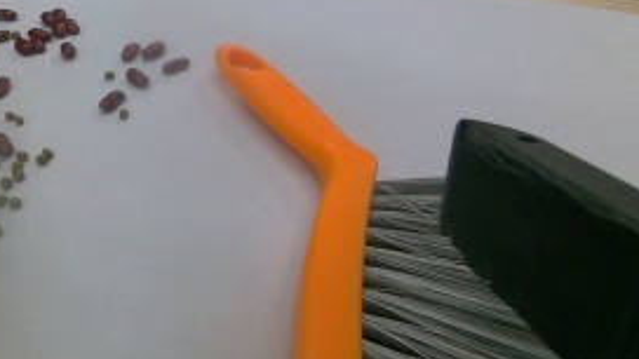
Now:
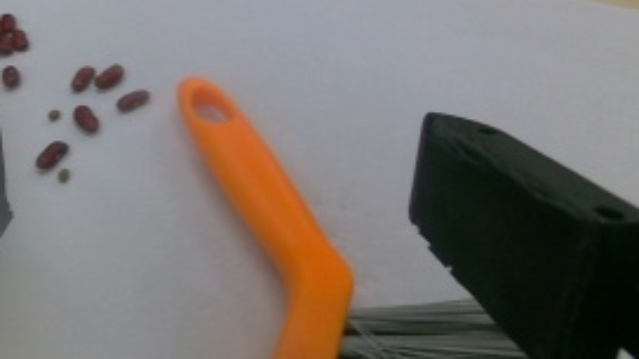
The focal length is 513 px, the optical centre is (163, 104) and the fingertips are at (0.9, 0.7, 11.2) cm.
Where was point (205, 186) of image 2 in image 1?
[245, 120]
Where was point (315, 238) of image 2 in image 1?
[344, 141]
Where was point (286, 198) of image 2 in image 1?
[316, 119]
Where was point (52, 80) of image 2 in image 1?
[104, 53]
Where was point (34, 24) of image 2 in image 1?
[81, 16]
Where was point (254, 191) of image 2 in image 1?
[289, 115]
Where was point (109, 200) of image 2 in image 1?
[164, 130]
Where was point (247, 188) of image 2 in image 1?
[283, 113]
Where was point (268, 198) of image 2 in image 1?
[301, 119]
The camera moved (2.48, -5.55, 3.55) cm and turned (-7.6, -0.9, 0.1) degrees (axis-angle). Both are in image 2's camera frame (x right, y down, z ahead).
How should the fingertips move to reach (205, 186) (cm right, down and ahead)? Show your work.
Same point in image 1: (245, 120)
Lens distortion: small
Without the rotation = (245, 120) rotated by (7.6, 0.9, -0.1) degrees = (254, 52)
Shift in y = 52 - 186 = -134 px
Pixels from centre = 52 - 104 = -52 px
Depth = (focal length · move down - pixels from centre · move ahead) / shift = (513 · (-5.55) - (-52) · 3.55) / (-134) = (-2847.15 - (-184.6)) / (-134) = -2662.55 / (-134) = 19.9 cm
Right of the camera = (x - centre x) · depth / focal length = (205 - 163) · 19.9 / 513 = 1.6 cm
Down from the camera = (y - centre y) · depth / focal length = (186 - 104) · 19.9 / 513 = 3.2 cm
Offset = (right, down, depth) - fingertips = (1.6, 3.2, 19.9) - (0.9, 0.7, 11.2) = (0.7, 2.5, 8.7) cm
Between the fingers? no
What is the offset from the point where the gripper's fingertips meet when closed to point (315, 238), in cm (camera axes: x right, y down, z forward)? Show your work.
Same point in image 1: (344, 141)
Lens distortion: small
Without the rotation = (344, 141) rotated by (7.6, 0.9, -0.1) degrees = (353, 73)
Shift in y = 73 - 238 = -165 px
Pixels from centre = 73 - 104 = -31 px
Depth = (focal length · move down - pixels from centre · move ahead) / shift = (513 · (-5.55) - (-31) · 3.55) / (-165) = (-2847.15 - (-110.05)) / (-165) = -2737.1 / (-165) = 16.6 cm
Right of the camera = (x - centre x) · depth / focal length = (315 - 163) · 16.6 / 513 = 4.9 cm
Down from the camera = (y - centre y) · depth / focal length = (238 - 104) · 16.6 / 513 = 4.3 cm
Offset = (right, down, depth) - fingertips = (4.9, 4.3, 16.6) - (0.9, 0.7, 11.2) = (4.0, 3.6, 5.4) cm
Between the fingers? no
